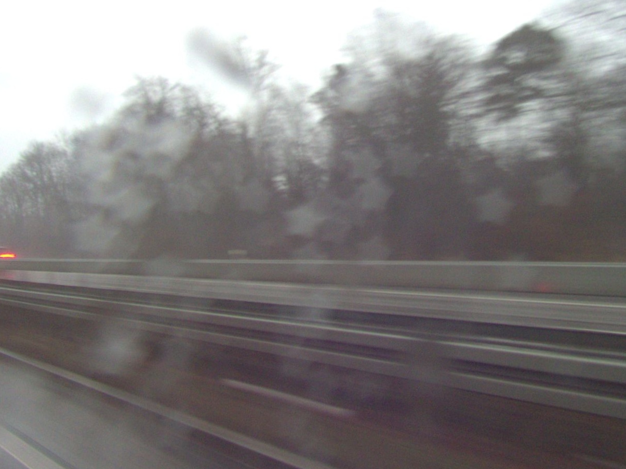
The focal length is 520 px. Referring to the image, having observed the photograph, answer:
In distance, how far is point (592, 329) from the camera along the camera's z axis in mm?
3404

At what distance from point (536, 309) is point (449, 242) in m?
0.73

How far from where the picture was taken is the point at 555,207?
30235 mm

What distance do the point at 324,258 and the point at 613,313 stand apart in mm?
2431

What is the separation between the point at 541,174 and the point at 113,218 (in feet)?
171

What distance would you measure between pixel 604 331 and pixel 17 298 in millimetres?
9402

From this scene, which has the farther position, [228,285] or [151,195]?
[151,195]

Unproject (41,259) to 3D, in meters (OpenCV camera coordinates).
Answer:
(-4.98, 0.44, 9.84)

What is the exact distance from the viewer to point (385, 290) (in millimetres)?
4026

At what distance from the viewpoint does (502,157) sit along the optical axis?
114 feet

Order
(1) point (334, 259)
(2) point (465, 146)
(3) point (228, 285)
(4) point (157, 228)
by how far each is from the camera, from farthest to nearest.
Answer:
(4) point (157, 228) → (2) point (465, 146) → (3) point (228, 285) → (1) point (334, 259)

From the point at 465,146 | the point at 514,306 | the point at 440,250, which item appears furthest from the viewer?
the point at 465,146

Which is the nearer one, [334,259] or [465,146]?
[334,259]

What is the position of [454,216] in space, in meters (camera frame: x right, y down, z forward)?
(1.00, -0.13, 3.58)

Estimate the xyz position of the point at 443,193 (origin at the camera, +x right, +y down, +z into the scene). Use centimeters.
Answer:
(958, -292, 3727)

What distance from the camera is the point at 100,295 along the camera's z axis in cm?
793

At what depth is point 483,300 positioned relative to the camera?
3.52 m

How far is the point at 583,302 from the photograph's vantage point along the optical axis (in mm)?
3085

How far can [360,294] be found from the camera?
424 cm

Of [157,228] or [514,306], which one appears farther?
[157,228]

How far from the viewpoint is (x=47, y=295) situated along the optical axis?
8.31 metres

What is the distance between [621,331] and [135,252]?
229 ft

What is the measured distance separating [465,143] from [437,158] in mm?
2405
